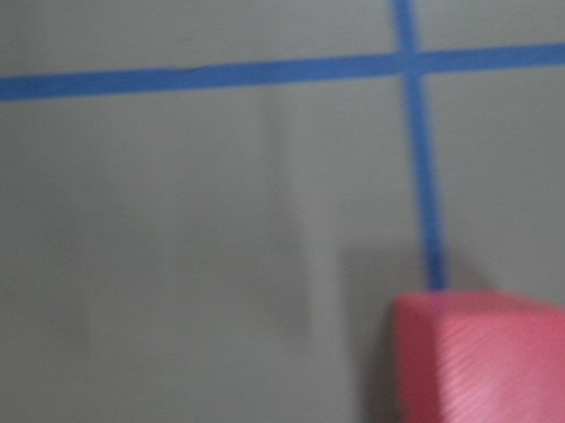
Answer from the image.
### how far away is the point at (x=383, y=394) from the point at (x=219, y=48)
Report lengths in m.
0.166 meters

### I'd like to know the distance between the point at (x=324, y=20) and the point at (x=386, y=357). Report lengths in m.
0.150 meters

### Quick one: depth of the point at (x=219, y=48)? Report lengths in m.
0.223 meters

